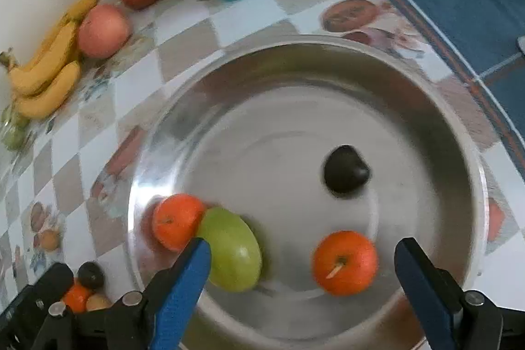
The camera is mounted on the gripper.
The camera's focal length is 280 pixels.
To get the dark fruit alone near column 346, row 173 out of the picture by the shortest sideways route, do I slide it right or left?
right
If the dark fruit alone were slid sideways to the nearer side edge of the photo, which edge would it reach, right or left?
right
